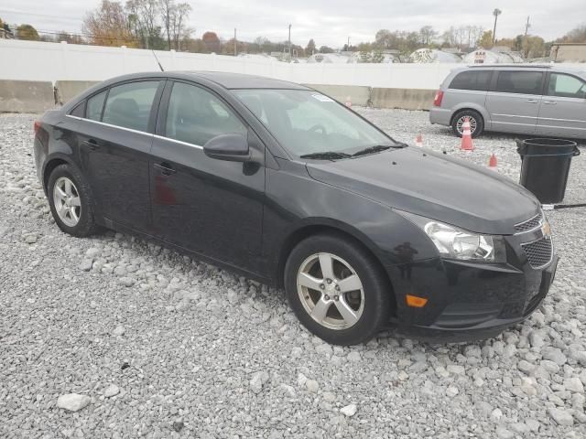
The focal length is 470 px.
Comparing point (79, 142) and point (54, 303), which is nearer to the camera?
point (54, 303)

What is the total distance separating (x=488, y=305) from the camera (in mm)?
2602

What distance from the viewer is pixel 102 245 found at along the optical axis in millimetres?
4367

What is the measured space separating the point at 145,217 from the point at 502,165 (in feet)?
23.1

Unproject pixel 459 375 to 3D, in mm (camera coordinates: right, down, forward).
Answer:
(972, 913, 2768)

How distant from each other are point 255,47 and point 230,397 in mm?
68130

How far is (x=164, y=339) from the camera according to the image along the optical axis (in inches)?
119

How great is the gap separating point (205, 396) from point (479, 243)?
1.68 meters

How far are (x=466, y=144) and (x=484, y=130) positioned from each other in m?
2.11

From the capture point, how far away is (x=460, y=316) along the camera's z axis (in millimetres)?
2598

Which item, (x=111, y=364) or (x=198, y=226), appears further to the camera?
(x=198, y=226)

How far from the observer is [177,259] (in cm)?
418

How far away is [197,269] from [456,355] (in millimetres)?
2149

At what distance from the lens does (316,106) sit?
3943 mm

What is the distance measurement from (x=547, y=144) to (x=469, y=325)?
168 inches

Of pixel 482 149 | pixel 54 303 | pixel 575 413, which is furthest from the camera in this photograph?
pixel 482 149

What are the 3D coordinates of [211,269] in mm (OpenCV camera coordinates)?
(-685, 422, 4000)

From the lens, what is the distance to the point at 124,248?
172 inches

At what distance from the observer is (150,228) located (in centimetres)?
379

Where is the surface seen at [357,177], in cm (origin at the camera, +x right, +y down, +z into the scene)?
(39, -25, 288)

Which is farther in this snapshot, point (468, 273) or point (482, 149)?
point (482, 149)

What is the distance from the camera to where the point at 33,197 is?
567cm

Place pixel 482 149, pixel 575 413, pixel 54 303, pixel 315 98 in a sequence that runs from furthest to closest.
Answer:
pixel 482 149 > pixel 315 98 > pixel 54 303 > pixel 575 413
